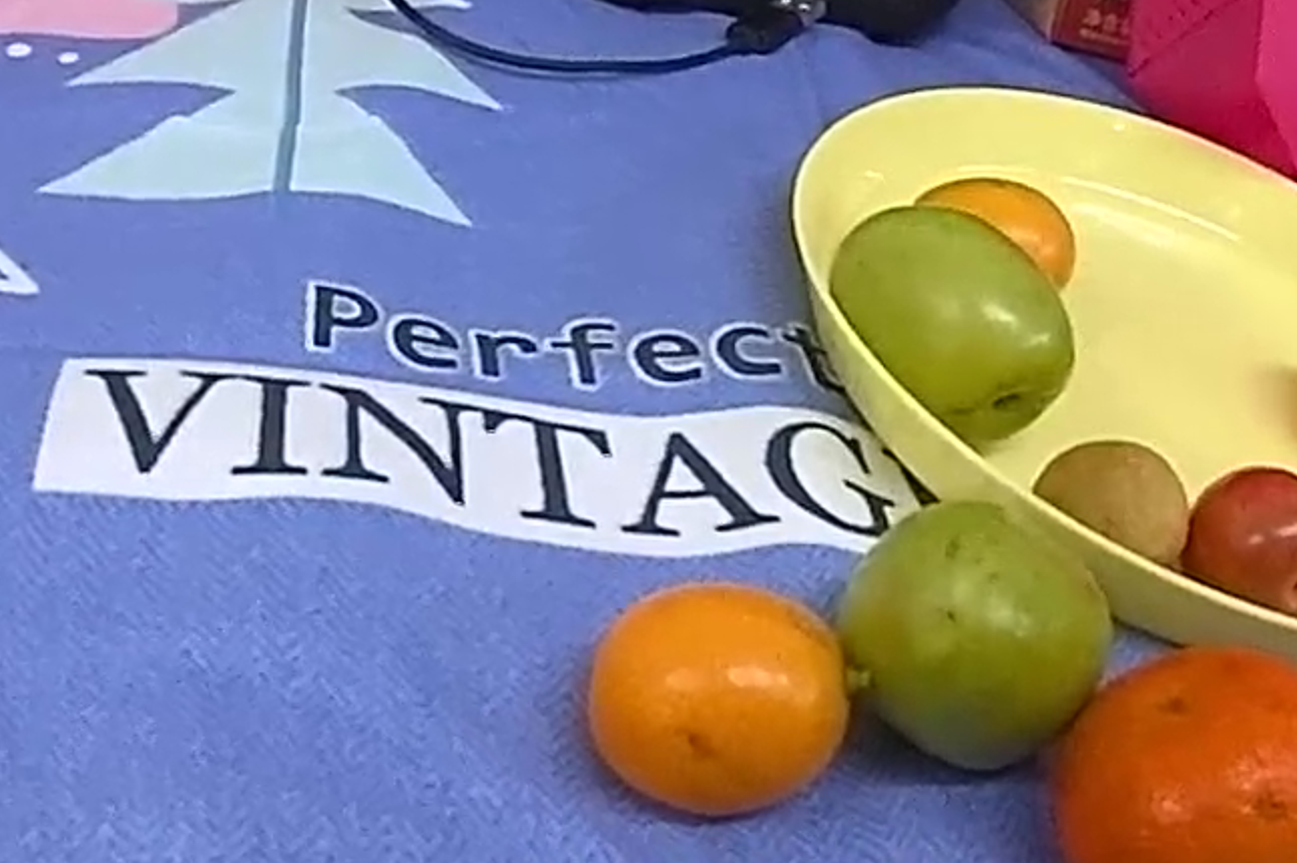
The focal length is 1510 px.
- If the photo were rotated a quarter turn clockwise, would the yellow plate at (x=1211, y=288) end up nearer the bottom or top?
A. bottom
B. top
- A
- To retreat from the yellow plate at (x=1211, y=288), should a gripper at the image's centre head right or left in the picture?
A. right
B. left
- B
